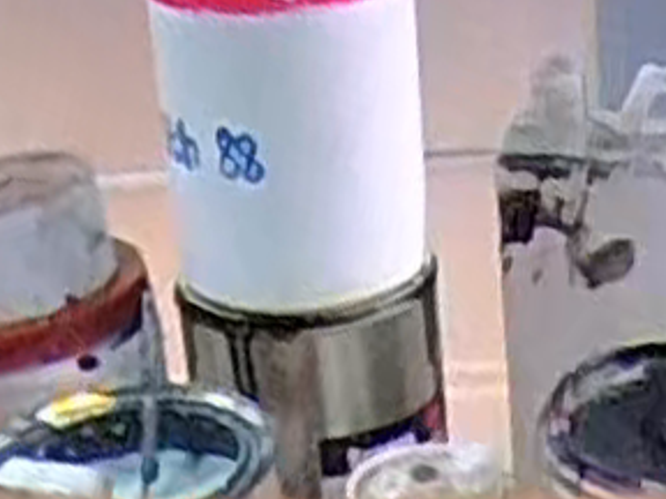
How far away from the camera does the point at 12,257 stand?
2.262 ft

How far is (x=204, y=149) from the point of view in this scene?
0.645 meters

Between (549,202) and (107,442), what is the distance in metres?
0.197

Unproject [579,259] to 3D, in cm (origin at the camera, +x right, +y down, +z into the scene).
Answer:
(10.0, 0.4, 68.7)

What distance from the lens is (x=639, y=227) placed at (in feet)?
2.206

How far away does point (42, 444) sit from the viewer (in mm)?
642

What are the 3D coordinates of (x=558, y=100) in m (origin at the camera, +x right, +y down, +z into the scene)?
(0.089, -0.059, 0.672)

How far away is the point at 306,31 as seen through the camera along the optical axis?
24.55 inches

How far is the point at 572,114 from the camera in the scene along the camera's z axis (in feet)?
2.202

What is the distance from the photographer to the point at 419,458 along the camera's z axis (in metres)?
0.661

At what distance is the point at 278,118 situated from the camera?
2.116ft

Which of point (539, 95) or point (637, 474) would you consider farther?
point (539, 95)

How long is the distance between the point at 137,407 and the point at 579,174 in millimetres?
193

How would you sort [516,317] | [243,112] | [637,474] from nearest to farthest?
[637,474]
[243,112]
[516,317]

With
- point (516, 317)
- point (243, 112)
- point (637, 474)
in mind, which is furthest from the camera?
point (516, 317)

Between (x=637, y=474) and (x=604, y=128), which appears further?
(x=604, y=128)

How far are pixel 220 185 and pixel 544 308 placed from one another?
5.85 inches

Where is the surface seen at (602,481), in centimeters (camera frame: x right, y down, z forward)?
(9.1, 7.9, 57.5)

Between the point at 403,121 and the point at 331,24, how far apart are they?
0.062 meters

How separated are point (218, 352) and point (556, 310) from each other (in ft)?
0.459

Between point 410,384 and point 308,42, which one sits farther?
point 410,384

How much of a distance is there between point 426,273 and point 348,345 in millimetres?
46

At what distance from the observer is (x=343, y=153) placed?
663mm
